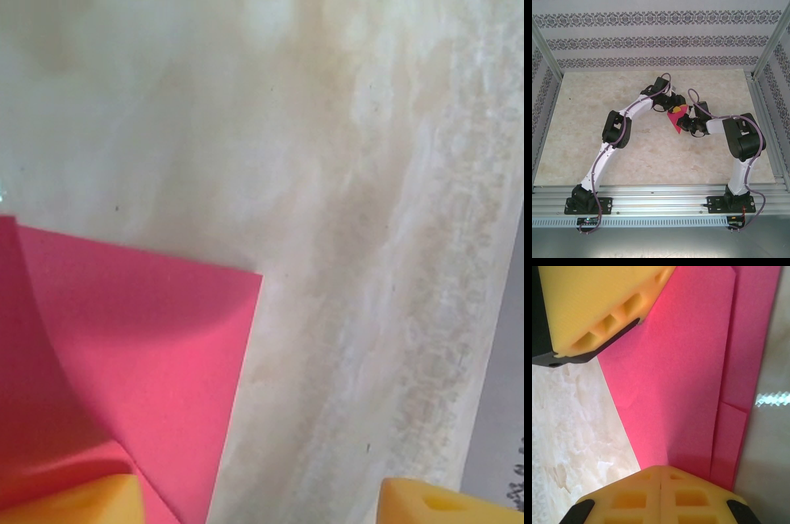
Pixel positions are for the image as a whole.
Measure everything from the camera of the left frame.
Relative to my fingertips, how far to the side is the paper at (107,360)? Estimate: 2.6 cm left.
